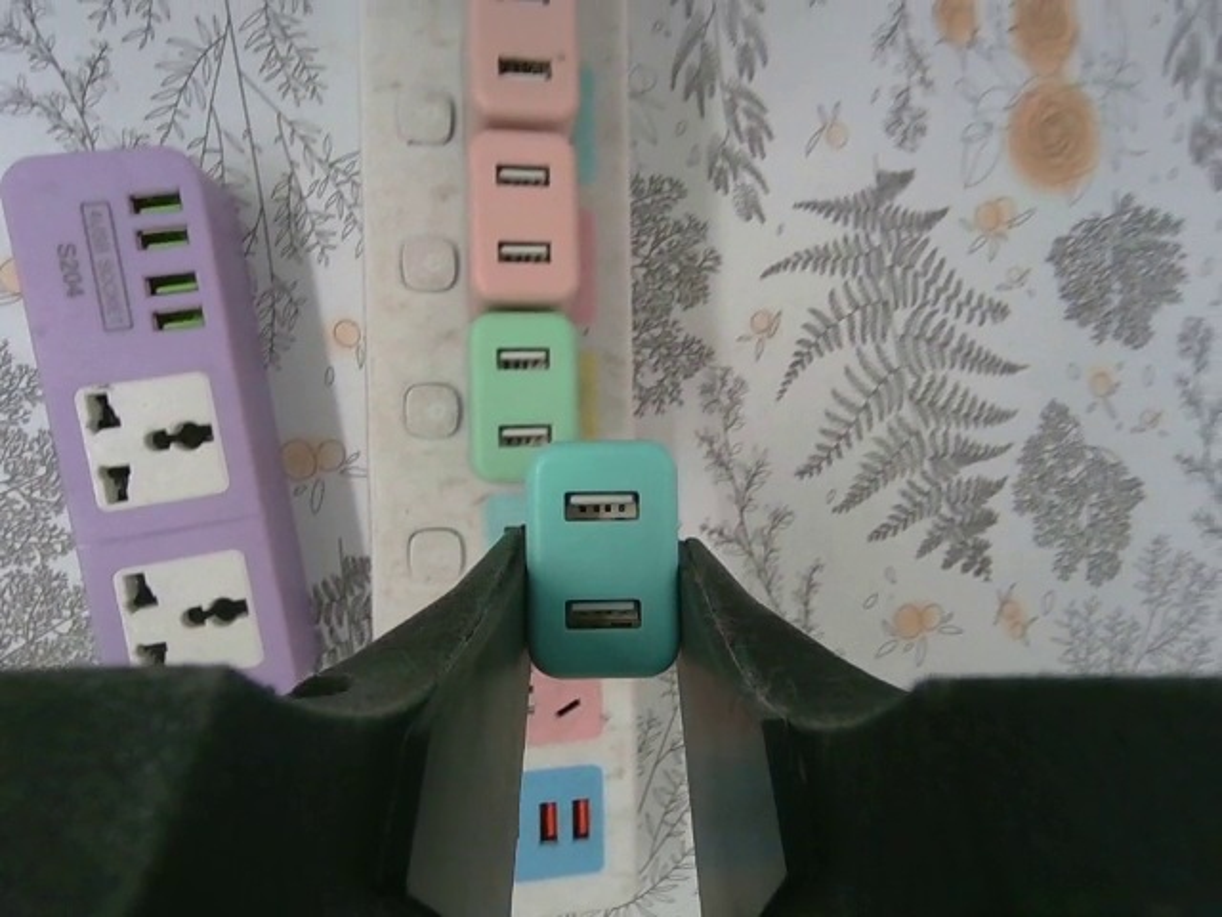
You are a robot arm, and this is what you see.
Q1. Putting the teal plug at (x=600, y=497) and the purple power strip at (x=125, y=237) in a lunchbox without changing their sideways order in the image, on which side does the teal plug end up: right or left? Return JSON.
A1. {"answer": "right"}

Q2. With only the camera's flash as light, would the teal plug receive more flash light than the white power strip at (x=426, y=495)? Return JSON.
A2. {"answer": "yes"}

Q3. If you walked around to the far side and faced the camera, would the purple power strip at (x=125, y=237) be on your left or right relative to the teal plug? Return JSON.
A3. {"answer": "right"}

